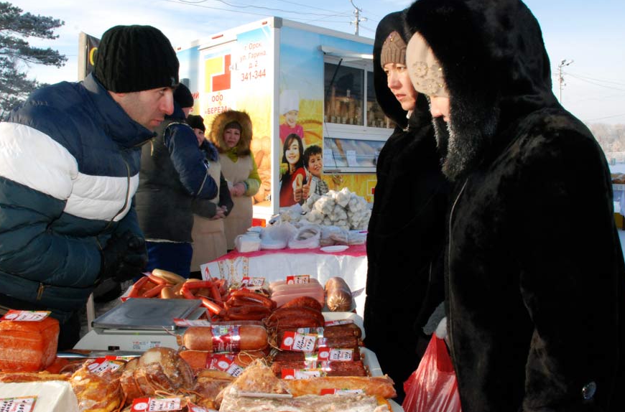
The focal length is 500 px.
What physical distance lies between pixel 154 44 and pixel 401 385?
1.93 meters

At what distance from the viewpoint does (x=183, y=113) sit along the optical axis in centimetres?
403

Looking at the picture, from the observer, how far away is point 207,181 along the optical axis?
419 centimetres

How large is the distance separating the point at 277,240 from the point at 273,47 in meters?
3.54

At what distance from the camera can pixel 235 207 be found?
230 inches

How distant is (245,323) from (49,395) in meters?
0.97

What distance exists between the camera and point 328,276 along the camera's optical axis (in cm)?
464

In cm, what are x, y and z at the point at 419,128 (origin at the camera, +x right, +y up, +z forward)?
(51, 37, 240)

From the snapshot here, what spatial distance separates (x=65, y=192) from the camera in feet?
5.99

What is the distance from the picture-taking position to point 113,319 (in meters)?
1.98

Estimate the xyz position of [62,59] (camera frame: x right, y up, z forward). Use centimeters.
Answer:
(-1217, 712, 2441)

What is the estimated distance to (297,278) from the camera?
2775 mm

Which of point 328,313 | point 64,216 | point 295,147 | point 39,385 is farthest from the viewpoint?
point 295,147

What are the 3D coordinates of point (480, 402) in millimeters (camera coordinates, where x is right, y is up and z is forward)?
(451, -526, 1322)

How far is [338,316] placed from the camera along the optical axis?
2.34 metres

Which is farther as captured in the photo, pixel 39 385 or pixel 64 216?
pixel 64 216

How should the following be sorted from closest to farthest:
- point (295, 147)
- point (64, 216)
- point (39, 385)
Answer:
point (39, 385) → point (64, 216) → point (295, 147)

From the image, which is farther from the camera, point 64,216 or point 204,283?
point 204,283

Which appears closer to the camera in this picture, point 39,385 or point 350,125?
point 39,385

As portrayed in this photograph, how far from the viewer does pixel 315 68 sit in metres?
7.89

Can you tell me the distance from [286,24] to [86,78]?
572 centimetres

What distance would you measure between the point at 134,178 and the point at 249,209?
378cm

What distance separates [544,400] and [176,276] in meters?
2.07
